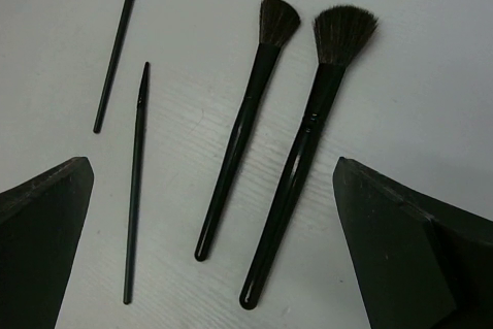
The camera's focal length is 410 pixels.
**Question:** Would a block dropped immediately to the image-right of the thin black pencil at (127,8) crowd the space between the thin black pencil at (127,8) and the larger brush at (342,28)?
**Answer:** yes

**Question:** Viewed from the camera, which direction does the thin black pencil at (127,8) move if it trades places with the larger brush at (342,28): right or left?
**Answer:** right

